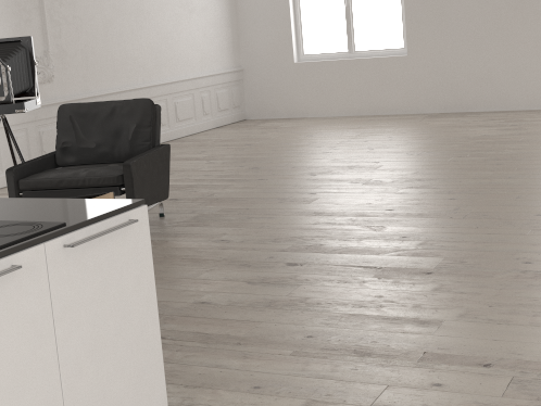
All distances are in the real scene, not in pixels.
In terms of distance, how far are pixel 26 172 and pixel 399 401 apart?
4.17 meters

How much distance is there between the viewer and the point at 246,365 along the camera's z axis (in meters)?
4.24

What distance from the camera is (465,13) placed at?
1296cm

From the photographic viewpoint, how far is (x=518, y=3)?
12.6 metres

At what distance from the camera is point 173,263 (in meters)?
6.15

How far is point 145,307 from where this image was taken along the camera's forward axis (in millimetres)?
3445

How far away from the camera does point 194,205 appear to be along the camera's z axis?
805 centimetres

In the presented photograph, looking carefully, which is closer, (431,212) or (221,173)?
(431,212)

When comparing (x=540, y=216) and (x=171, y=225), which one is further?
(x=171, y=225)

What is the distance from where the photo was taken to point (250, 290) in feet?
17.7

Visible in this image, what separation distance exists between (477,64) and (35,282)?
1092cm

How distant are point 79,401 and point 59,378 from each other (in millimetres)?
139

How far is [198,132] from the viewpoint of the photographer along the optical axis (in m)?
13.5

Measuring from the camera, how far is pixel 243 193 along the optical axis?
8.41 metres

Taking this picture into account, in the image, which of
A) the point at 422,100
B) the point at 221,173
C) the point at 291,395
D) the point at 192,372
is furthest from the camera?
the point at 422,100

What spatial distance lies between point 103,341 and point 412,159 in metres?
6.68

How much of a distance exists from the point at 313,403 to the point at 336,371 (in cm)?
33

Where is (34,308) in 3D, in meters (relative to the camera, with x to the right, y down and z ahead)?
(-0.72, 0.32, 2.91)

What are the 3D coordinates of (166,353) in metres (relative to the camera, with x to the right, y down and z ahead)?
(-0.48, 0.70, 4.47)

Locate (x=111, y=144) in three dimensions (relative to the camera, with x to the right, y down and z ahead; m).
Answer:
(-1.24, -0.45, 7.44)

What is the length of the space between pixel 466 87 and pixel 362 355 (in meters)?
9.48

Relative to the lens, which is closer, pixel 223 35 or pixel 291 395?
pixel 291 395

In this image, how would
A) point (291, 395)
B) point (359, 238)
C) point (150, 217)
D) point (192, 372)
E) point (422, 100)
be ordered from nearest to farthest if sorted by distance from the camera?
point (291, 395) < point (192, 372) < point (359, 238) < point (150, 217) < point (422, 100)
